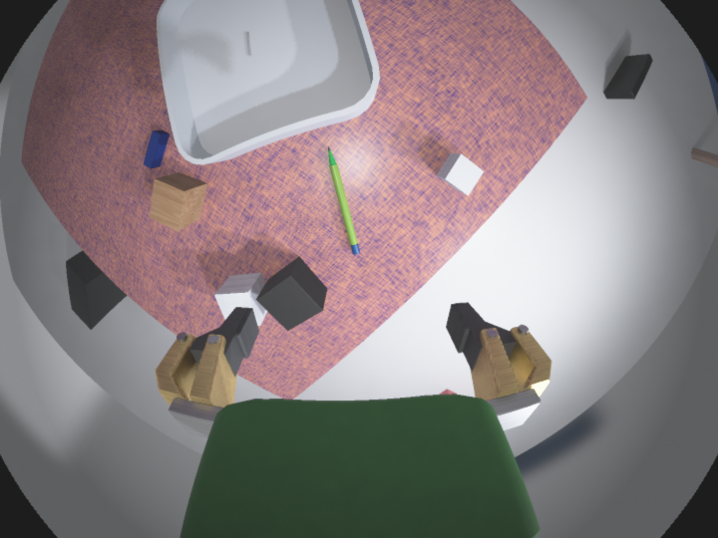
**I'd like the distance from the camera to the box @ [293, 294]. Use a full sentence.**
Seen from the camera, the box @ [293, 294] lies at a depth of 28.9 centimeters.

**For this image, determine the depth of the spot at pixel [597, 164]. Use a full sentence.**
Relative to the camera, the spot at pixel [597, 164] sits at a depth of 86.0 centimeters.

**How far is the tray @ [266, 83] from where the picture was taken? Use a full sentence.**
Seen from the camera, the tray @ [266, 83] lies at a depth of 22.1 centimeters.

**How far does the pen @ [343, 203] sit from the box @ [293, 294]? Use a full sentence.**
The Euclidean distance from the box @ [293, 294] to the pen @ [343, 203] measures 12.1 centimeters.

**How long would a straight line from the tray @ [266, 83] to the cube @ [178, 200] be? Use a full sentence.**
The Euclidean distance from the tray @ [266, 83] to the cube @ [178, 200] measures 17.1 centimeters.

